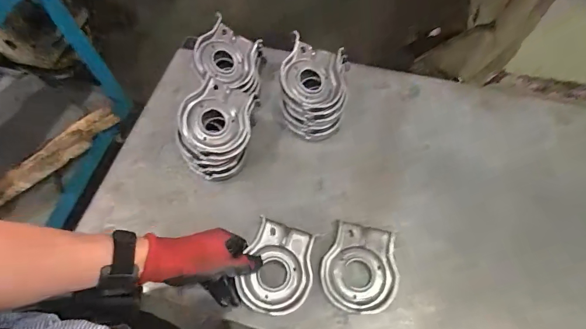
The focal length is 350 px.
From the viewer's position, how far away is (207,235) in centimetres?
44.8

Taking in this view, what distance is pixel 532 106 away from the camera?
618 millimetres

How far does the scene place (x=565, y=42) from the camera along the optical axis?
0.608 m

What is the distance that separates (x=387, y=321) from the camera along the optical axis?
479 mm

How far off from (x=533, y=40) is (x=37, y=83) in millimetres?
1732

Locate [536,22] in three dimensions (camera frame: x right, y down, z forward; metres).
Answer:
(0.406, -0.237, 0.586)

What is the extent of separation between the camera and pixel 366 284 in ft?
1.605

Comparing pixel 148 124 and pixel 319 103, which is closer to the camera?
pixel 319 103

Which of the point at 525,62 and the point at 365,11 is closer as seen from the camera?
the point at 525,62

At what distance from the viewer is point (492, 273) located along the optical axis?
19.48 inches

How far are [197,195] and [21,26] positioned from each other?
1549 mm

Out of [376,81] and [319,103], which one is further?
[376,81]

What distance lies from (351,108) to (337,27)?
1.137m

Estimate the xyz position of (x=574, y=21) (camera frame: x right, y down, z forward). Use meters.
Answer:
(0.455, -0.232, 0.568)

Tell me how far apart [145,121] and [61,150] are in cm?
68.4

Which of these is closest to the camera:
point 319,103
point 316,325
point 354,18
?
point 316,325

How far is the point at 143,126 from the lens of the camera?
640 mm

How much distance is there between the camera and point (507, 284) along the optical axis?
0.487 meters

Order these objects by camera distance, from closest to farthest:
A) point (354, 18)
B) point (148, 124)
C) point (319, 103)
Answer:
point (319, 103) < point (148, 124) < point (354, 18)

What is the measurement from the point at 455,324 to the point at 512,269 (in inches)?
4.51

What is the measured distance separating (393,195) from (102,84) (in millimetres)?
1329

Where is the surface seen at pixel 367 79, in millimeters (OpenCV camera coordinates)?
(139, -160, 655)

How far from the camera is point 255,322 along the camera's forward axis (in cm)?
48.1
